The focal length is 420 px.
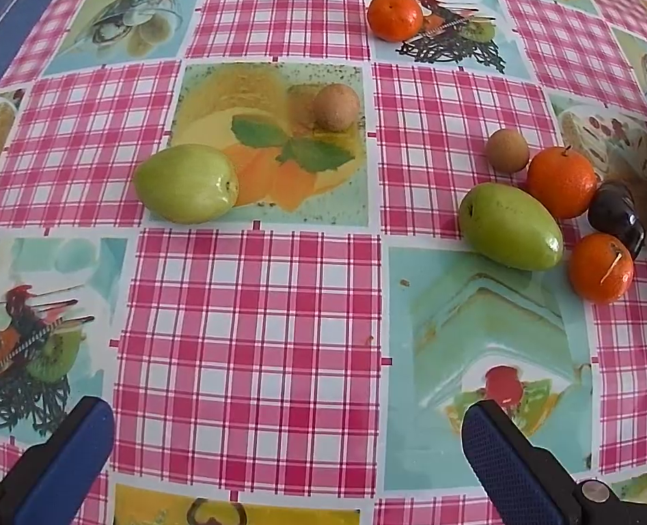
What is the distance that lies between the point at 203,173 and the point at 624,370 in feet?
0.807

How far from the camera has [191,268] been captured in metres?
0.199

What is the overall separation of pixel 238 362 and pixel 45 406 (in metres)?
0.106

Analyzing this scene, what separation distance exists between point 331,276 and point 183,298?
0.072 m

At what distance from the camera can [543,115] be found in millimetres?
244

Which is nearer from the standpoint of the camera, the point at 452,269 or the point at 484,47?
the point at 452,269

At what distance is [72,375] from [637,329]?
312mm

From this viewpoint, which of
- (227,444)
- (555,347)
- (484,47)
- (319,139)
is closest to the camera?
(227,444)

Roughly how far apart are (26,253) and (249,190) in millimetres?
137

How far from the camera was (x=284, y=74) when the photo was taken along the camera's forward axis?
24.5 centimetres

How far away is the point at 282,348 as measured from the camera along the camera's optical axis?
7.35 inches

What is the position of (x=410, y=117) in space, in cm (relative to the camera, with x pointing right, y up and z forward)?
(5.3, 8.6, 23.7)

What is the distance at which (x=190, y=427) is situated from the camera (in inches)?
6.74

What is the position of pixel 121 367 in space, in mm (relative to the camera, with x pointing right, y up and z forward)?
(-96, -50, 178)

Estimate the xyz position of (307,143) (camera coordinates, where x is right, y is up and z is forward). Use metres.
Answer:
(-0.008, 0.067, 0.227)

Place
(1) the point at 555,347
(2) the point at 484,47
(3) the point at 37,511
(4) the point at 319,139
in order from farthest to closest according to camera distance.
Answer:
(2) the point at 484,47 > (4) the point at 319,139 > (1) the point at 555,347 > (3) the point at 37,511

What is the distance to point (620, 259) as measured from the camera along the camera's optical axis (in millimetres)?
176

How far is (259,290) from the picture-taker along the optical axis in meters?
0.196

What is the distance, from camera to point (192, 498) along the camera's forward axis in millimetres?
160

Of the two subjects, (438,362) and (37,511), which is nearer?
(37,511)

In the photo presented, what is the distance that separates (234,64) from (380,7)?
10.4 cm

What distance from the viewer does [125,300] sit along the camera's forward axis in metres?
0.192

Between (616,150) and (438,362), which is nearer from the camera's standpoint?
(438,362)
